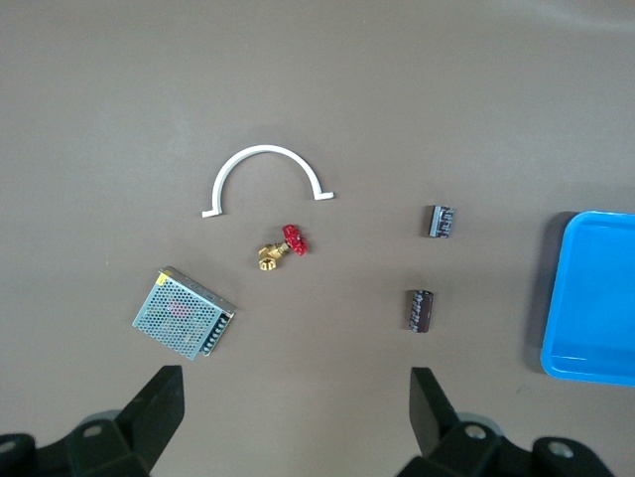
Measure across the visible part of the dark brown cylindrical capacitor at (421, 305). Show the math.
Real span ~ 6.7 cm
Opposite edges: (418, 332), (424, 290)
Apparent span = sqrt((424 - 418)**2 + (332 - 290)**2) = 42 px
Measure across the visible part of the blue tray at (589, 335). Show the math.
Real span ~ 26.4 cm
Opposite edges: (587, 212), (587, 381)
Apparent span = 381 - 212 = 169 px
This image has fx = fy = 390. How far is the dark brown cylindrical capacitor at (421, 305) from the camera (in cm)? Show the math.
Distance from the camera = focal length * real span / apparent span = 390 * 6.7 / 42 = 62.2 cm
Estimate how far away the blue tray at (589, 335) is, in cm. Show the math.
Distance from the camera = focal length * real span / apparent span = 390 * 26.4 / 169 = 60.9 cm
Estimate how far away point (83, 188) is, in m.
0.600
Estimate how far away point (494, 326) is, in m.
0.621
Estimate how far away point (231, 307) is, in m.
0.615
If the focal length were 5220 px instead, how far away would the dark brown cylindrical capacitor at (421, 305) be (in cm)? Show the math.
Distance from the camera = focal length * real span / apparent span = 5220 * 6.7 / 42 = 832.7 cm
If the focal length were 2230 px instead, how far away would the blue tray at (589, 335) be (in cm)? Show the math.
Distance from the camera = focal length * real span / apparent span = 2230 * 26.4 / 169 = 348.4 cm
